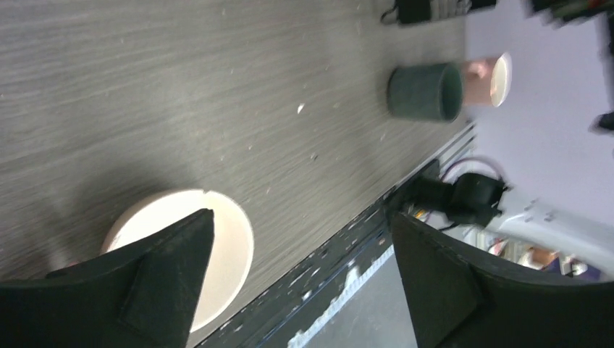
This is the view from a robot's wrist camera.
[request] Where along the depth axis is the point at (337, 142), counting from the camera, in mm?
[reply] 429 mm
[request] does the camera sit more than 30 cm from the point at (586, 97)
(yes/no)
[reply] yes
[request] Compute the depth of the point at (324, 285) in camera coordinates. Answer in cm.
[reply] 45.6 cm
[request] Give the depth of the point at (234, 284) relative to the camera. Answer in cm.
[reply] 27.2 cm
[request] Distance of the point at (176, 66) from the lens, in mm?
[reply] 267 mm
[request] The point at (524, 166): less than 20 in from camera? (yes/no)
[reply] no
